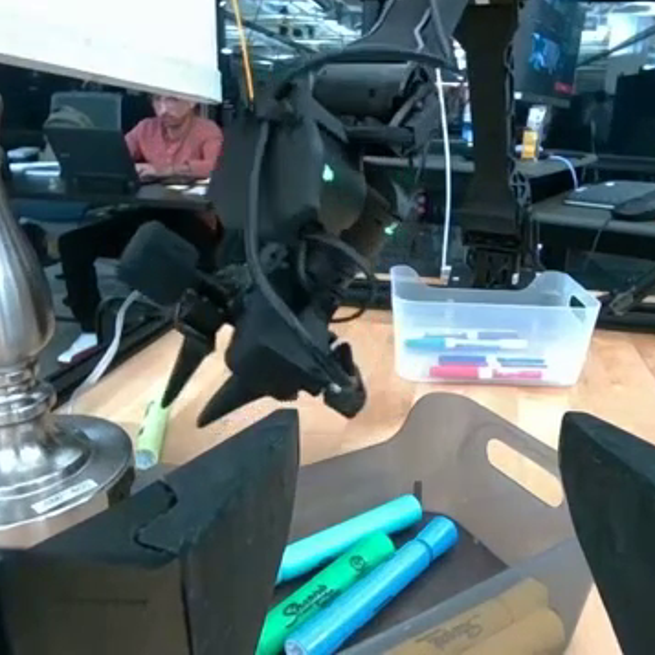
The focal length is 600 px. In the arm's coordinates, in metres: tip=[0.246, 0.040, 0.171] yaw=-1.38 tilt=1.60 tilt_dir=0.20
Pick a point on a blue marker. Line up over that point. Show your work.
Blue marker: pixel (437, 534)
Spot straight below the gripper: below the picture
Error right in the picture ≈ 0.032 m
Error up in the picture ≈ 0.188 m
Picture right, in the arm's axes = (cos(yaw), sin(yaw)) = (cos(-1.38), sin(-1.38)) = (0.190, -0.982)
Picture up, in the arm's axes = (-sin(yaw), cos(yaw)) = (0.982, 0.190)
Move = error right * picture right + error up * picture up = 0.032 * (0.190, -0.982) + 0.188 * (0.982, 0.190) = (0.191, 0.004) m
New position = tip + move = (0.246, 0.040) + (0.191, 0.004) = (0.437, 0.044) m
Length of the move = sqrt(0.191^2 + 0.004^2) = 0.191 m
Lined up before the move (within 0.02 m)? 0.191 >= 0.02, so no
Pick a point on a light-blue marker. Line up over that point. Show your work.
Light-blue marker: pixel (389, 518)
Spot straight below the gripper: below the picture
Error right in the picture ≈ 0.005 m
Error up in the picture ≈ 0.198 m
Picture right, in the arm's axes = (cos(yaw), sin(yaw)) = (cos(-1.38), sin(-1.38)) = (0.190, -0.982)
Picture up, in the arm's axes = (-sin(yaw), cos(yaw)) = (0.982, 0.190)
Move = error right * picture right + error up * picture up = 0.005 * (0.190, -0.982) + 0.198 * (0.982, 0.190) = (0.195, 0.033) m
New position = tip + move = (0.246, 0.040) + (0.195, 0.033) = (0.441, 0.073) m
Length of the move = sqrt(0.195^2 + 0.033^2) = 0.198 m
Lined up before the move (within 0.02 m)? 0.198 >= 0.02, so no
